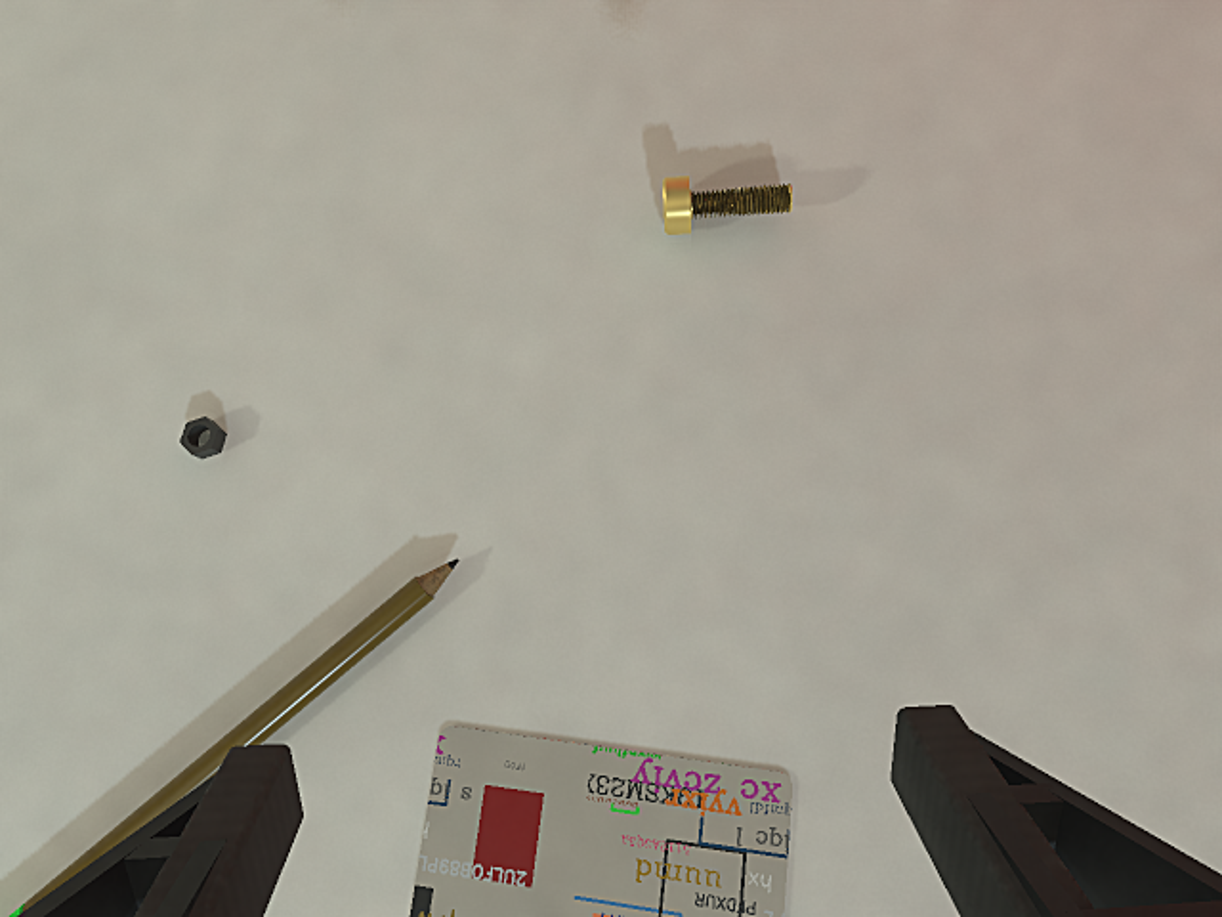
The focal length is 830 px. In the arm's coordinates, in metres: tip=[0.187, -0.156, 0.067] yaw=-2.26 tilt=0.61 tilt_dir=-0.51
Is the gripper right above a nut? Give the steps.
Nut: at (195, 432)
Going straight down, the gripper lands at: (649, 709)
Error right in the picture: about -0.120 m
Error up in the picture: about 0.080 m
Picture right, in the arm's axes = (cos(yaw), sin(yaw)) = (cos(-2.26), sin(-2.26)) = (-0.636, -0.772)
Picture up, in the arm's axes = (-sin(yaw), cos(yaw)) = (0.772, -0.636)
Move = error right * picture right + error up * picture up = -0.120 * (-0.636, -0.772) + 0.080 * (0.772, -0.636) = (0.138, 0.042) m
Goal = tip + move = (0.187, -0.156) + (0.138, 0.042) = (0.325, -0.114) m
Distance to move = sqrt(0.138^2 + 0.042^2) = 0.144 m
Lined up (within 0.02 m)? 0.144 >= 0.02, so no
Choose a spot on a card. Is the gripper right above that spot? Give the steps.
Card: at (598, 833)
Going straight down, the gripper lands at: (649, 709)
Error right in the picture: about -0.014 m
Error up in the picture: about -0.027 m
Picture right, in the arm's axes = (cos(yaw), sin(yaw)) = (cos(-2.26), sin(-2.26)) = (-0.636, -0.772)
Picture up, in the arm's axes = (-sin(yaw), cos(yaw)) = (0.772, -0.636)
Move = error right * picture right + error up * picture up = -0.014 * (-0.636, -0.772) + (-0.027) * (0.772, -0.636) = (-0.012, 0.028) m
Goal = tip + move = (0.187, -0.156) + (-0.012, 0.028) = (0.175, -0.128) m
Distance to move = sqrt((-0.012)^2 + 0.028^2) = 0.030 m
Lined up (within 0.02 m)? 0.030 >= 0.02, so no
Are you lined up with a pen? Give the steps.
Pen: at (272, 711)
Going straight down, the gripper lands at: (649, 709)
Error right in the picture: about -0.092 m
Error up in the picture: about 0.005 m
Picture right, in the arm's axes = (cos(yaw), sin(yaw)) = (cos(-2.26), sin(-2.26)) = (-0.636, -0.772)
Picture up, in the arm's axes = (-sin(yaw), cos(yaw)) = (0.772, -0.636)
Move = error right * picture right + error up * picture up = -0.092 * (-0.636, -0.772) + 0.005 * (0.772, -0.636) = (0.062, 0.068) m
Goal = tip + move = (0.187, -0.156) + (0.062, 0.068) = (0.249, -0.088) m
Distance to move = sqrt(0.062^2 + 0.068^2) = 0.092 m
Lined up (within 0.02 m)? 0.092 >= 0.02, so no
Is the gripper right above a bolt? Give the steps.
Bolt: at (718, 203)
Going straight down, the gripper lands at: (649, 709)
Error right in the picture: about 0.027 m
Error up in the picture: about 0.130 m
Picture right, in the arm's axes = (cos(yaw), sin(yaw)) = (cos(-2.26), sin(-2.26)) = (-0.636, -0.772)
Picture up, in the arm's axes = (-sin(yaw), cos(yaw)) = (0.772, -0.636)
Move = error right * picture right + error up * picture up = 0.027 * (-0.636, -0.772) + 0.130 * (0.772, -0.636) = (0.083, -0.104) m
Goal = tip + move = (0.187, -0.156) + (0.083, -0.104) = (0.270, -0.260) m
Distance to move = sqrt(0.083^2 + (-0.104)^2) = 0.133 m
Lined up (within 0.02 m)? 0.133 >= 0.02, so no
